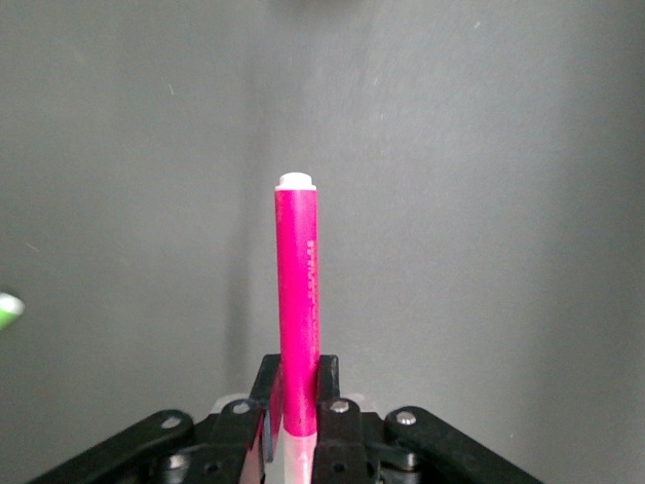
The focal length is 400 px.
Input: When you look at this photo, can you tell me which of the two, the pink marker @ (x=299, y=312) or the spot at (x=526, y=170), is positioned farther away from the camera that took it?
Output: the spot at (x=526, y=170)
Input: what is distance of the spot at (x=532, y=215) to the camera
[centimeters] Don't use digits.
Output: thirty-three centimetres
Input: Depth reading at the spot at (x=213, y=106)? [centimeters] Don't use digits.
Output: thirty-one centimetres
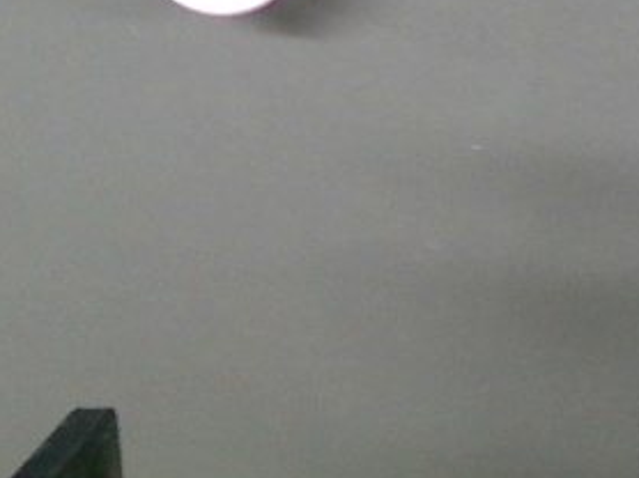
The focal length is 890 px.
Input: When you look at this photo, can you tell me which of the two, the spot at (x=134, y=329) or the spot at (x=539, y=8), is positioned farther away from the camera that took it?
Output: the spot at (x=134, y=329)
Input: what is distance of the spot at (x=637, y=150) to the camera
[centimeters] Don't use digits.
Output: fifty-four centimetres
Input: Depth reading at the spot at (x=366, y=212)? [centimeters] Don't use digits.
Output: fifty-eight centimetres
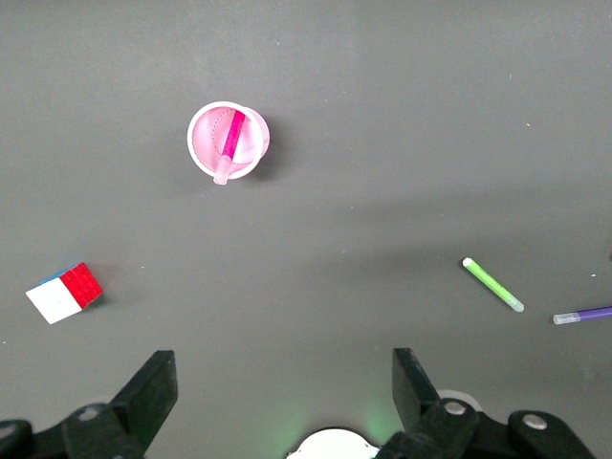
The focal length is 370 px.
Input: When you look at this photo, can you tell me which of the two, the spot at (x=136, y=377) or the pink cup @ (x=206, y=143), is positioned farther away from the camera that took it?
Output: the pink cup @ (x=206, y=143)
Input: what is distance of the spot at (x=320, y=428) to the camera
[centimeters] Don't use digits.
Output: sixty-nine centimetres
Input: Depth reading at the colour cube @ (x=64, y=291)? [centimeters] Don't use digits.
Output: fifty-five centimetres
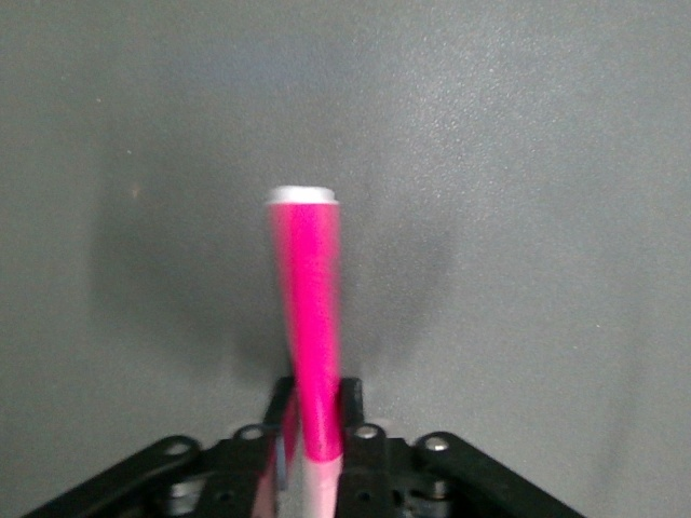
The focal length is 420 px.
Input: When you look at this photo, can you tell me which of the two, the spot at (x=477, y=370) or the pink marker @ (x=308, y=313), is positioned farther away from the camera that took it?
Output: the spot at (x=477, y=370)
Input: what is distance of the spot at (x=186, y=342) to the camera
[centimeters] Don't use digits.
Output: sixteen centimetres
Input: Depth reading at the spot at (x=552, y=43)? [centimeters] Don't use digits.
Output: fifteen centimetres
